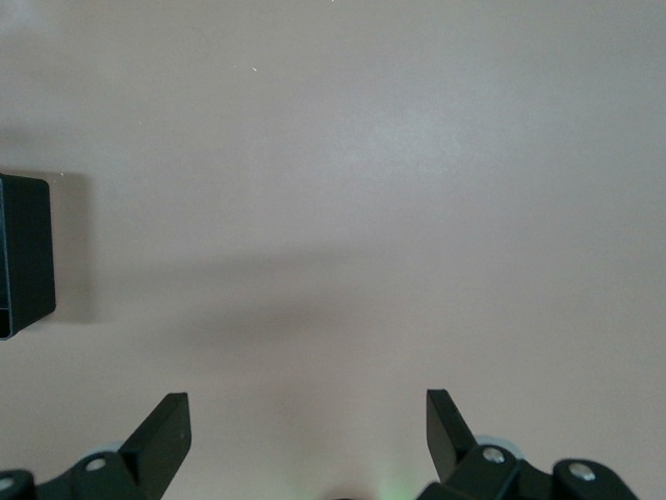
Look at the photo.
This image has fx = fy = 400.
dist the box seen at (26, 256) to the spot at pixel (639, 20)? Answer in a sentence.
The distance is about 95.3 cm.
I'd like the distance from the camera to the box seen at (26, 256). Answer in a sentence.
That's 58.9 cm.
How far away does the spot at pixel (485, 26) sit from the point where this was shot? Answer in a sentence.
It's 58.2 cm away.
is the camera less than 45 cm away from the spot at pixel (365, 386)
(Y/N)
N
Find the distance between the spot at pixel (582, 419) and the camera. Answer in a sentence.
I'd estimate 67.1 cm.
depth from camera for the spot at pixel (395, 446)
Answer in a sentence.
It's roughly 69.3 cm from the lens.
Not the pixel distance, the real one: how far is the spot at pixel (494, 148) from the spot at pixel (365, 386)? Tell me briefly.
Looks like 43.5 cm.
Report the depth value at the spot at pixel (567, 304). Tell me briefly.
Estimated at 64.1 cm.
